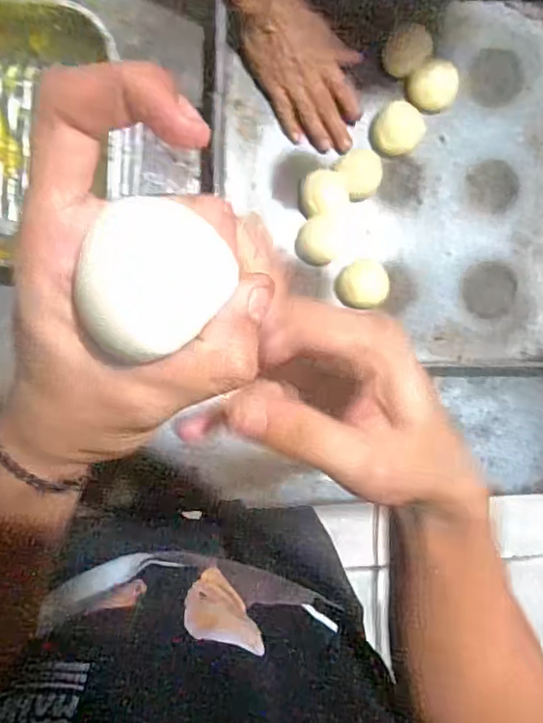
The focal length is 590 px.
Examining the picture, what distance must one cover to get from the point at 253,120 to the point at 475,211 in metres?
0.30

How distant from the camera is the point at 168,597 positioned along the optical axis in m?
0.40

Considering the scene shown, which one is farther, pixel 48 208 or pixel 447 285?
pixel 447 285

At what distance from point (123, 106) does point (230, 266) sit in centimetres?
5.4

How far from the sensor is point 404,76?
729 millimetres

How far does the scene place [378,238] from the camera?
2.443 ft

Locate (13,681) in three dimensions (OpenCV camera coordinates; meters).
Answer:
(-0.154, 0.190, 0.338)

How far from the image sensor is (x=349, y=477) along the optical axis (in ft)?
0.79

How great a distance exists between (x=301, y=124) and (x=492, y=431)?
453 millimetres

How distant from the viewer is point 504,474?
775 mm

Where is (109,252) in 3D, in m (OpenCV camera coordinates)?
(-0.048, -0.032, 0.174)

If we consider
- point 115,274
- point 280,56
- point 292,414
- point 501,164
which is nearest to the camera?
point 115,274

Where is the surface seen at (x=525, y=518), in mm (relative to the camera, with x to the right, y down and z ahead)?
(658, 409, 1547)

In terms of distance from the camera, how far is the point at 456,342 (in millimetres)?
760

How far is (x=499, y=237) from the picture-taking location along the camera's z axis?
763 millimetres

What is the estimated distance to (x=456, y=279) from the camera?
30.29 inches

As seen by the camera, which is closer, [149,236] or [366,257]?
[149,236]

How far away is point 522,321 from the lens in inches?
30.44

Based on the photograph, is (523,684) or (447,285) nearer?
(523,684)

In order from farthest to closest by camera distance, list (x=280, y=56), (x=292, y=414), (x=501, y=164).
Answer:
(x=501, y=164) → (x=280, y=56) → (x=292, y=414)

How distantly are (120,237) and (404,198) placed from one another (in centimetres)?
63.3

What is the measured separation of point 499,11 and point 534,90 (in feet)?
0.34

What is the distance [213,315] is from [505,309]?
665mm
